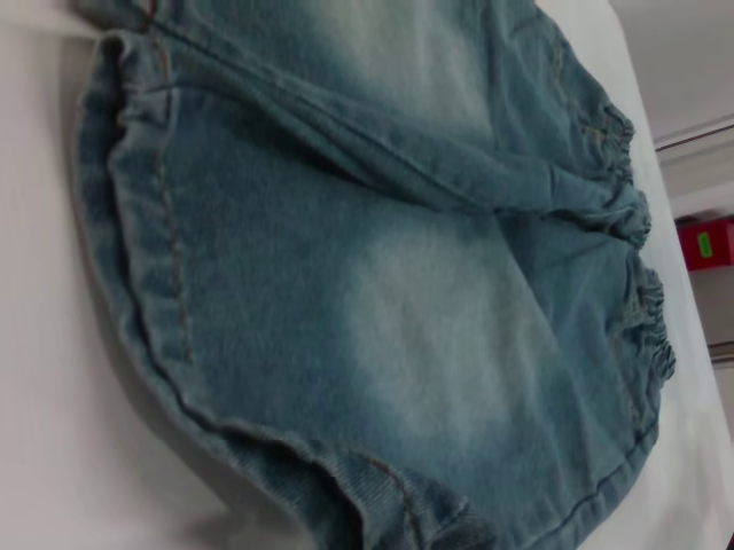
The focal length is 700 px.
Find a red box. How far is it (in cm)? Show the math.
Position in the image: (707, 243)
Edge pixels: (705, 223), (711, 267)
Size in pixels = √((711 − 705)² + (267 − 223)²) = 44 px
Actual size ≈ 15.6 cm
Depth = focal length × actual size / size in pixels = 700 × 15.6 / 44 = 248.2 cm
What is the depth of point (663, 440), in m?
0.537
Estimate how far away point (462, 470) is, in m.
0.272
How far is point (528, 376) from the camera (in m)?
0.334
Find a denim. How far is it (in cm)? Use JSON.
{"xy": [365, 218], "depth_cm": 26.0}
